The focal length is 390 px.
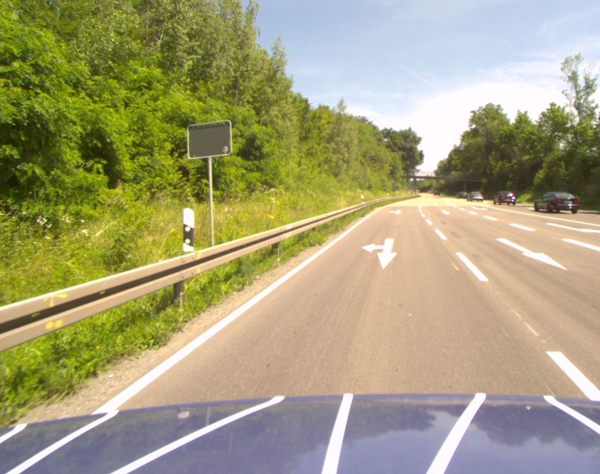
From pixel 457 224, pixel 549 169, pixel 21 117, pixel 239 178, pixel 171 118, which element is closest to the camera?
pixel 21 117

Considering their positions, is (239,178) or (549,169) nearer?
(239,178)

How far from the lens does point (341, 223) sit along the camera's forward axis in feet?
60.0

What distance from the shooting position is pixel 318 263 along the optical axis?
30.8 feet

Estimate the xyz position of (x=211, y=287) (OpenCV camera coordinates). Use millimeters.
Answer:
(-1341, 777, 6574)

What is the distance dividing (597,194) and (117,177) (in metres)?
42.3

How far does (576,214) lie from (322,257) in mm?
22561

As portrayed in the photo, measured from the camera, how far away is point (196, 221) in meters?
12.5

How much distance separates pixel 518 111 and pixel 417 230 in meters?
63.0

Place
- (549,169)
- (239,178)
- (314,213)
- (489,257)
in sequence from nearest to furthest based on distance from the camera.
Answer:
(489,257) → (239,178) → (314,213) → (549,169)

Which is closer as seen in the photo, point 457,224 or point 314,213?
point 457,224

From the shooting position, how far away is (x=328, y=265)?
9210 millimetres

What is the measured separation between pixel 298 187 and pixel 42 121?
22284mm

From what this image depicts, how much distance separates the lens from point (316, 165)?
4033 centimetres

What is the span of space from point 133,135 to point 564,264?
12404mm

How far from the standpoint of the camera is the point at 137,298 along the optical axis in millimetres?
4434

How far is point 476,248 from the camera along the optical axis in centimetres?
1070

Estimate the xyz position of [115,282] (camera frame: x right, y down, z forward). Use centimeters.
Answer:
(-314, 75, 740)

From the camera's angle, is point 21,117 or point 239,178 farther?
point 239,178

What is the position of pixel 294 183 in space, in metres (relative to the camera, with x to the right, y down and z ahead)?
(-0.19, -3.78, 27.09)

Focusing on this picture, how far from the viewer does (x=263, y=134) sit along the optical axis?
70.8 ft

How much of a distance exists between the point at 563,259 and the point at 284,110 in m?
26.6

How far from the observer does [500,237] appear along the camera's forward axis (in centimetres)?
1309
